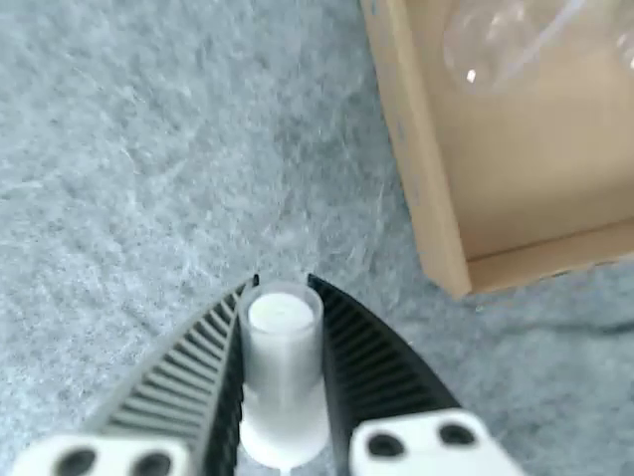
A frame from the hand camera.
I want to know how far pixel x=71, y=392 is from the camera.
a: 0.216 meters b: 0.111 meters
a
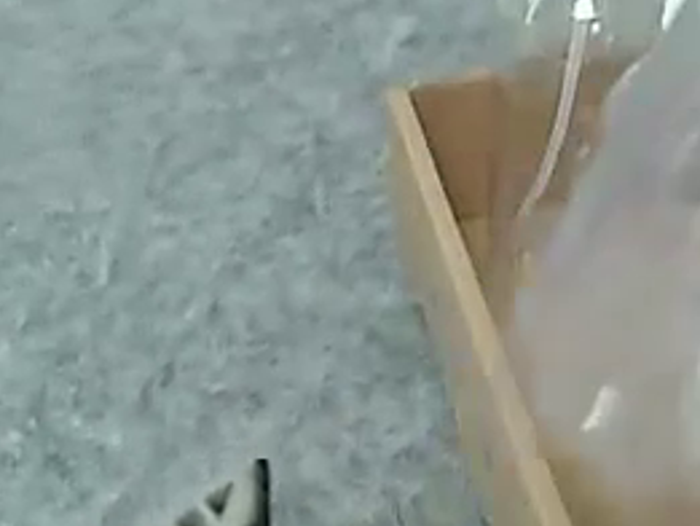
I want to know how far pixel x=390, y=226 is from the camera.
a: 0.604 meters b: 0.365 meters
b
